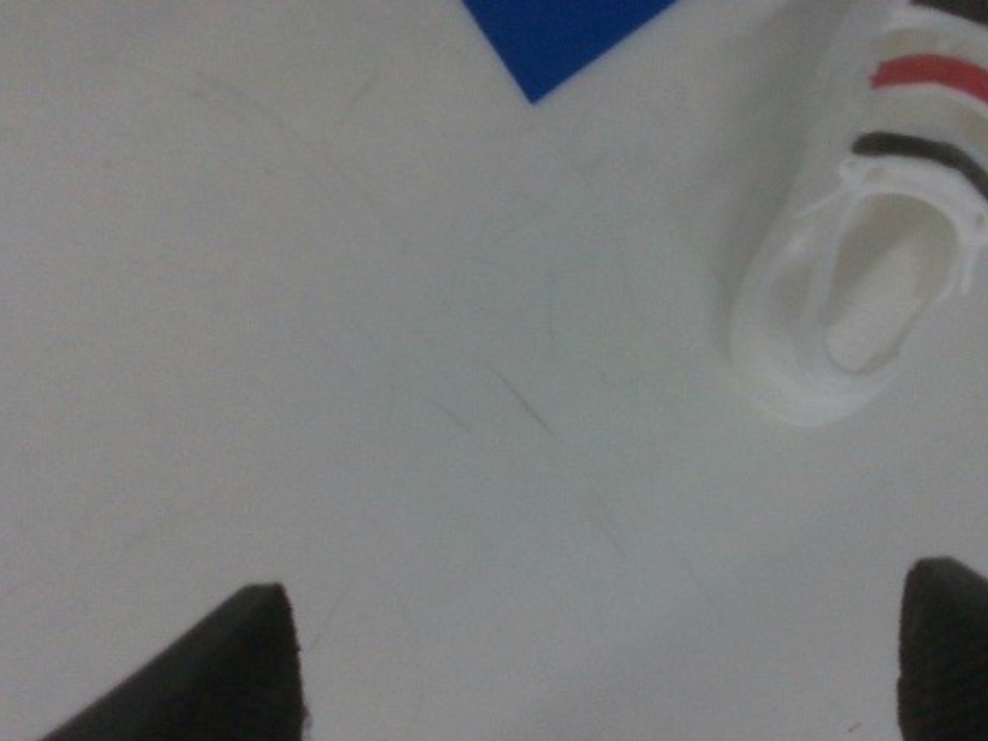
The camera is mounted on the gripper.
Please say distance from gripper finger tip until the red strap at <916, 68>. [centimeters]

16.8

